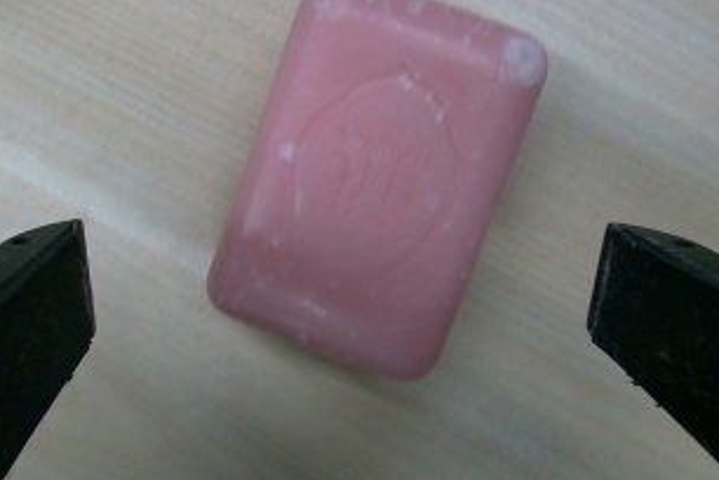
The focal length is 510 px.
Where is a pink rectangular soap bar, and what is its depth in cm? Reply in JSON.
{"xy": [410, 83], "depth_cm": 10.0}
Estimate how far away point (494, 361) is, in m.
0.131
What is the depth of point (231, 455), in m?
0.138
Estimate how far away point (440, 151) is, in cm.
10.0
